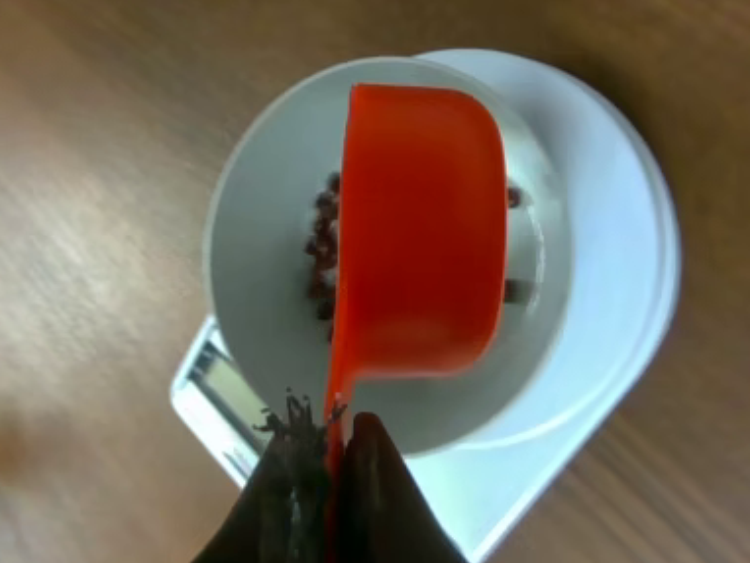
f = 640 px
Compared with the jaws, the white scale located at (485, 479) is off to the right.
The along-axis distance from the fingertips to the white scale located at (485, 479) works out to 98 mm.
